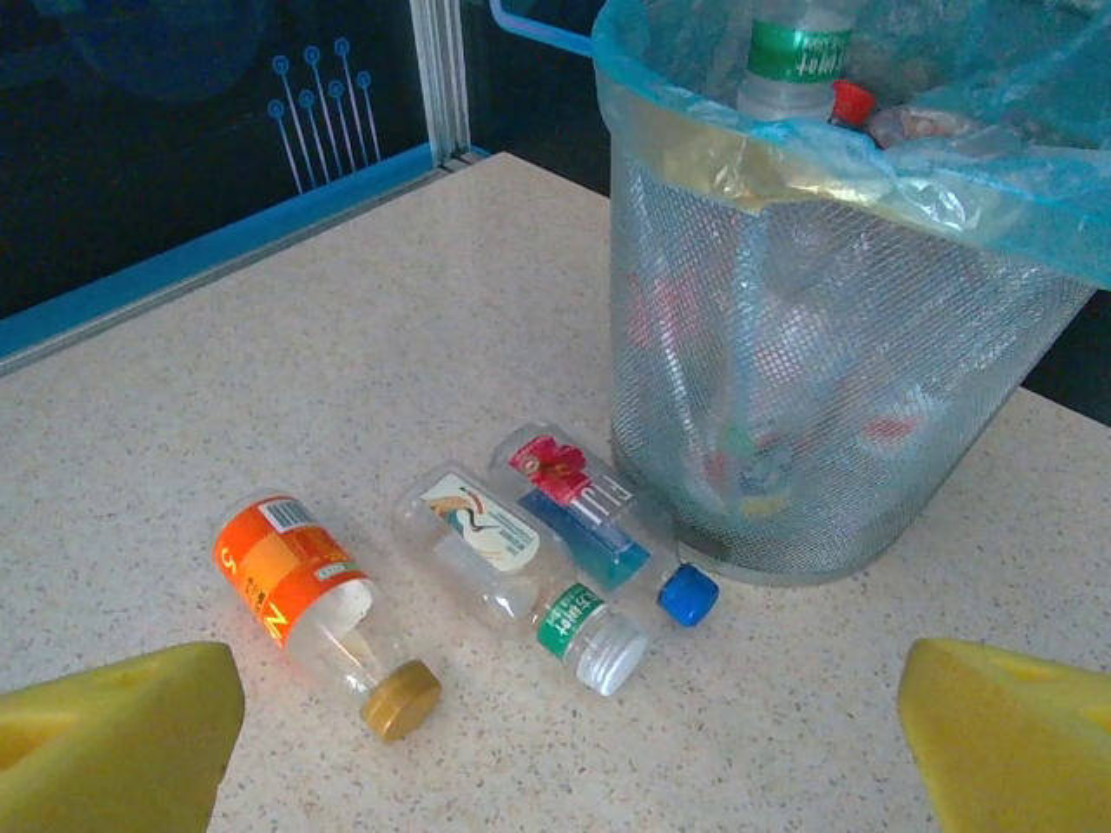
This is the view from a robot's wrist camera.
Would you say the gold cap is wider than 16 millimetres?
Yes.
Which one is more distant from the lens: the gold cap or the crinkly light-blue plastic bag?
The gold cap sits farther back.
